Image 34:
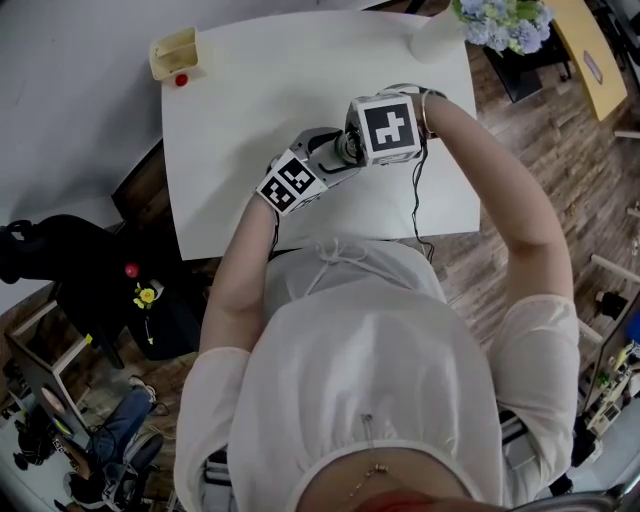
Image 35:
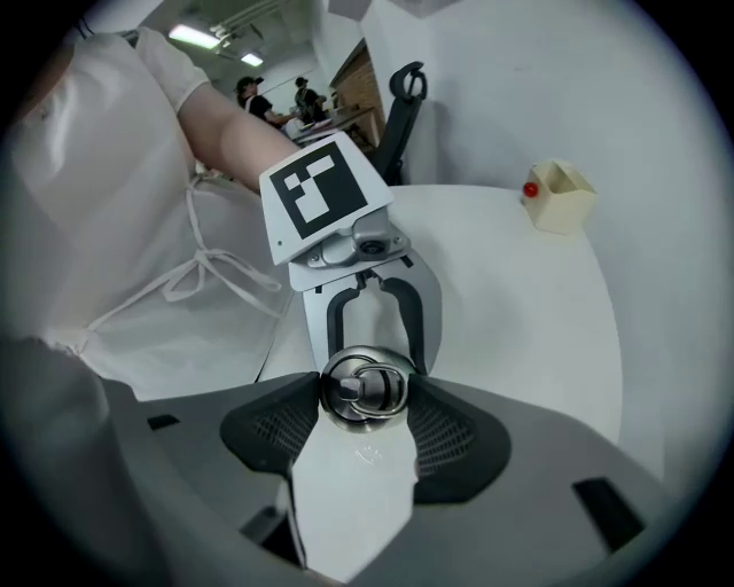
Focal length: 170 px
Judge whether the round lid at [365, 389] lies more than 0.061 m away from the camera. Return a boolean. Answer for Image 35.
true
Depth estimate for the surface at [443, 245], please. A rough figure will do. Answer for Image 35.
Close to 0.30 m.
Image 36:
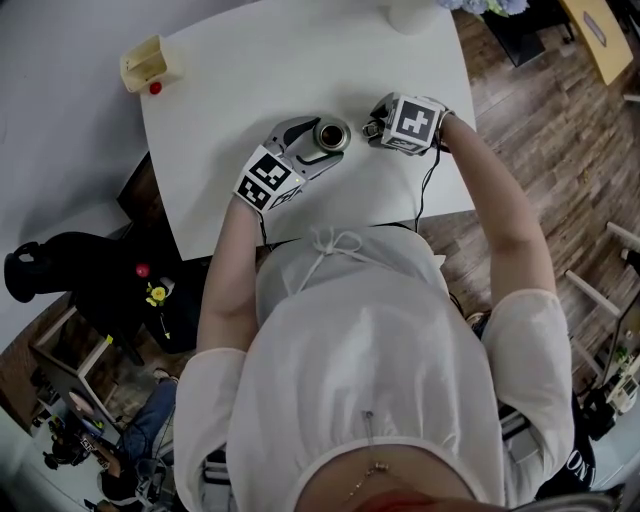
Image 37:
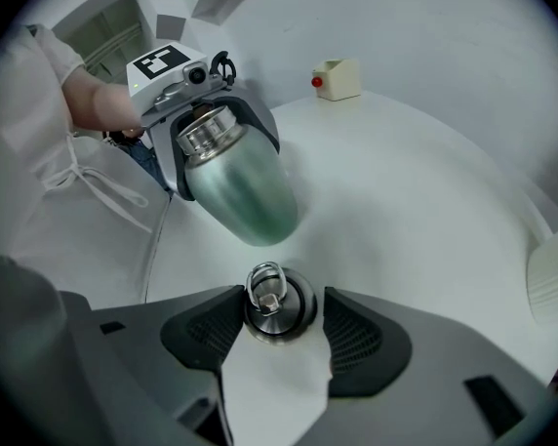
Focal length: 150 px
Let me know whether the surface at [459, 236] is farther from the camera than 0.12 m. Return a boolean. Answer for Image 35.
true
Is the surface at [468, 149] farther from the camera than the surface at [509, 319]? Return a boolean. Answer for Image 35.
true
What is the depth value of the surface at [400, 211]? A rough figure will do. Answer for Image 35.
0.37 m.
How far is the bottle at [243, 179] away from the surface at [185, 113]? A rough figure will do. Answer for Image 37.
Around 0.11 m.
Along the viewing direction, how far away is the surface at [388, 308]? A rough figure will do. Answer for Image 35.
0.27 m from the camera.
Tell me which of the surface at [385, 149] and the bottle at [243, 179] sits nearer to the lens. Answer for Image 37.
The bottle at [243, 179], by the look of it.
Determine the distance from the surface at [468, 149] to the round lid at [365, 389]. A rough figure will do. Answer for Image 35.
Roughly 1.04 m in a straight line.
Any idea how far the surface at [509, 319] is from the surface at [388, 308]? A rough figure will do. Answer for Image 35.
~0.18 m
